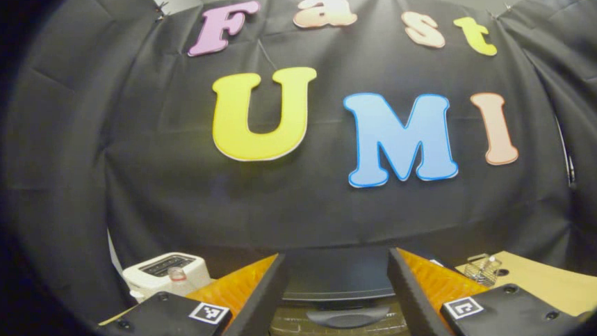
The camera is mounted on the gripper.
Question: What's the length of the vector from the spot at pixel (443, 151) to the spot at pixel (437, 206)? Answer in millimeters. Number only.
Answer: 201

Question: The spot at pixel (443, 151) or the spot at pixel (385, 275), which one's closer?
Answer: spot at pixel (385, 275)

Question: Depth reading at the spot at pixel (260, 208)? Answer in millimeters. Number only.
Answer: 632

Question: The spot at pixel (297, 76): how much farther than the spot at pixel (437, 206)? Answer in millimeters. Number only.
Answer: 99

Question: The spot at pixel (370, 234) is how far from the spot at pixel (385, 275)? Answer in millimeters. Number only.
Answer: 269

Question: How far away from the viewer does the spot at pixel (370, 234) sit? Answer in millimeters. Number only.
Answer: 587

